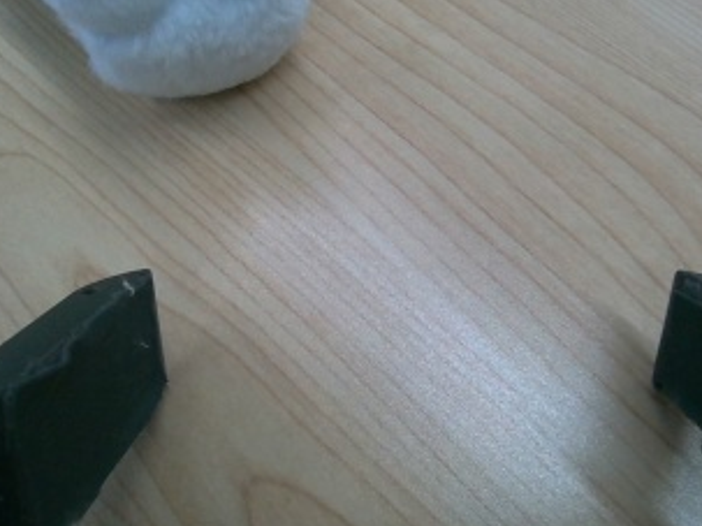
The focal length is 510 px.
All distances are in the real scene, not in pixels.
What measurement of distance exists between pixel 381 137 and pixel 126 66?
58 millimetres

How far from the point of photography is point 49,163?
12.3 centimetres

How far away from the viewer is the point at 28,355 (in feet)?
0.199

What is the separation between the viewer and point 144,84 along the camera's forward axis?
0.109 metres

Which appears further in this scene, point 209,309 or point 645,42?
point 645,42

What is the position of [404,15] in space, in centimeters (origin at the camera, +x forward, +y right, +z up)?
(14.2, 1.5, 7.1)

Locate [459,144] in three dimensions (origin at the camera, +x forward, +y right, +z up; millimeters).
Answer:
(121, 26, 29)

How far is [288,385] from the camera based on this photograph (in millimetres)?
98

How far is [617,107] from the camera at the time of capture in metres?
0.125

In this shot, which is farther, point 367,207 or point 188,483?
point 367,207

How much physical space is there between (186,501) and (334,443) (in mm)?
28

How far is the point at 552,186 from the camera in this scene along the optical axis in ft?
0.379

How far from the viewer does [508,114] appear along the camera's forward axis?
125 mm

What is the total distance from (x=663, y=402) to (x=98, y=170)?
0.133 metres

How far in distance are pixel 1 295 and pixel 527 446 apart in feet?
0.366

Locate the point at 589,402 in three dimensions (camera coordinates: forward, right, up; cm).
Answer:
(9.5, 4.5, -2.6)

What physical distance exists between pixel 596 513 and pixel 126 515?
0.082m

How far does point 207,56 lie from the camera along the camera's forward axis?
104 mm

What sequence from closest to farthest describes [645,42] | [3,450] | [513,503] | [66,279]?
[3,450] → [513,503] → [66,279] → [645,42]

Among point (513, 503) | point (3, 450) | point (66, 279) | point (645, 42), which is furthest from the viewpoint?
point (645, 42)

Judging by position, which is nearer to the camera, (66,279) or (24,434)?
(24,434)

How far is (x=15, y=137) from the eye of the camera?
127mm

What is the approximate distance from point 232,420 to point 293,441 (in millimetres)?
12
